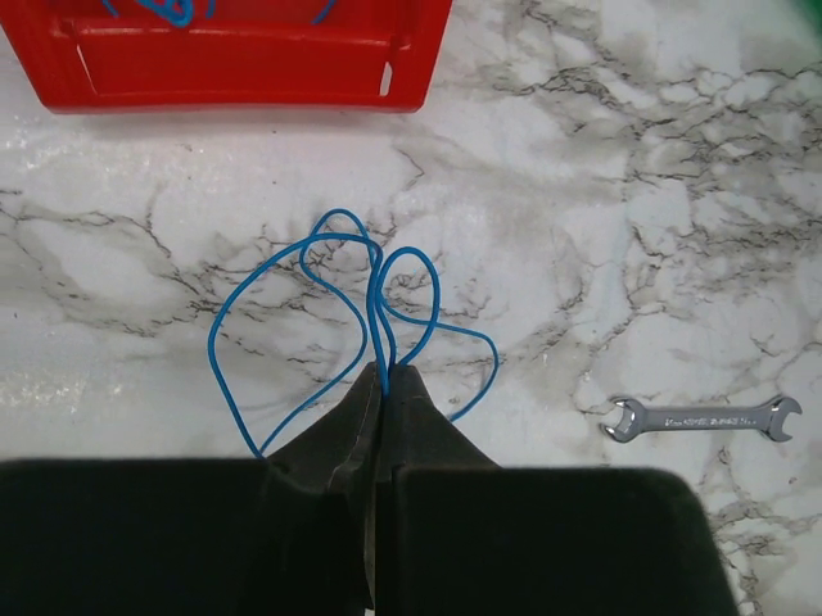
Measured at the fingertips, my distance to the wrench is 273 millimeters.
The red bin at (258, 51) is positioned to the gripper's left.
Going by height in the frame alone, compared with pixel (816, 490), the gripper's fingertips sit higher.
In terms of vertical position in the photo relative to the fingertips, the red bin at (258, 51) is further up.
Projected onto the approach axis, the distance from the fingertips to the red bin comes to 76 millimeters.
